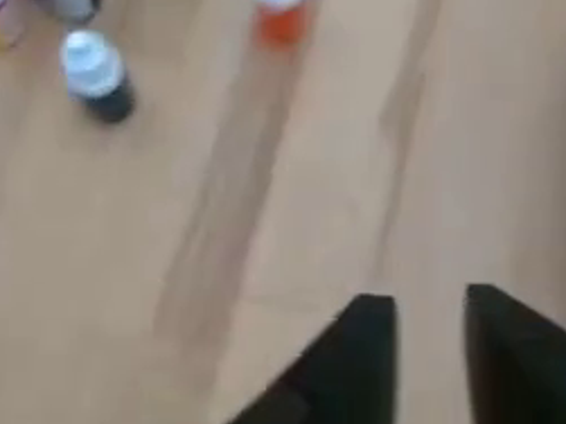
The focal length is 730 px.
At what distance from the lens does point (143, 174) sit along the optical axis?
27.4cm

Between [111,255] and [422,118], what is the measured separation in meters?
0.13

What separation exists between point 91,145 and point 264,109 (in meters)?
0.07

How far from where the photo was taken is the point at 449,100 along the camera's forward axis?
283 millimetres

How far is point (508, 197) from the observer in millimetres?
273

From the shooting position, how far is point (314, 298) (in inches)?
10.34

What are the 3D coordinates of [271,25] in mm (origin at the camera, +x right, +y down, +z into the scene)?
(-4, -70, 277)

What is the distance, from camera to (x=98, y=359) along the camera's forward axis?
0.26 meters

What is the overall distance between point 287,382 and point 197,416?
0.19 meters

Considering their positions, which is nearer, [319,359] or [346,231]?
[319,359]

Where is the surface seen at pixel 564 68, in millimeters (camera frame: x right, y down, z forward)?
(115, -58, 287)

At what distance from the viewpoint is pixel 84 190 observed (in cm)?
27.3

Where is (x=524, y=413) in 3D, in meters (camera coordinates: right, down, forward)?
(0.026, 0.022, 0.078)

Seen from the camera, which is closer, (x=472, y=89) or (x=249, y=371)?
(x=249, y=371)

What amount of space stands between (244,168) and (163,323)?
0.206ft

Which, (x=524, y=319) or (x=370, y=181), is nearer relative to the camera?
(x=524, y=319)

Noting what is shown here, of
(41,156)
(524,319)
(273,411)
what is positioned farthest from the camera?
(41,156)

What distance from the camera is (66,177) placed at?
274 millimetres

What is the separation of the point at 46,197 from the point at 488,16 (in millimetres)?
185

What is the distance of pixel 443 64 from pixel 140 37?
0.390 ft

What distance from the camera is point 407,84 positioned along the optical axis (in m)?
0.28

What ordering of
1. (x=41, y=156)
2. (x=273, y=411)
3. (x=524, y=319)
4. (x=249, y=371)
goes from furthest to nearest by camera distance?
(x=41, y=156) > (x=249, y=371) > (x=524, y=319) > (x=273, y=411)

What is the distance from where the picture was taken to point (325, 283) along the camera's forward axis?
0.867 feet
